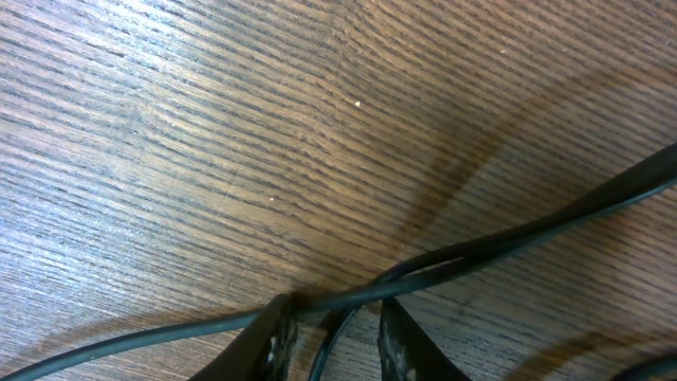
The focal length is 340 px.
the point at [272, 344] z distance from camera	7.1 centimetres
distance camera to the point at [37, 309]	9.7 centimetres
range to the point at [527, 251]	9.9 centimetres
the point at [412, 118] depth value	8.7 centimetres
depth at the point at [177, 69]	8.1 centimetres
